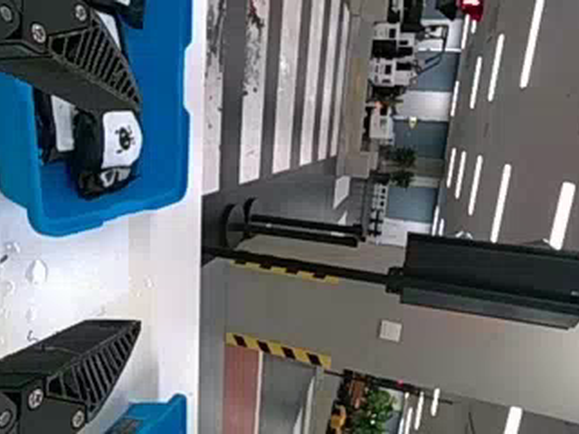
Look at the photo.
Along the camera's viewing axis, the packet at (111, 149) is 0.40m out.
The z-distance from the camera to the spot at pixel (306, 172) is 4.73m.
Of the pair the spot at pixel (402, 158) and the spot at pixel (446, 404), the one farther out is the spot at pixel (402, 158).
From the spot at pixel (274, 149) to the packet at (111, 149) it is 3.10m.
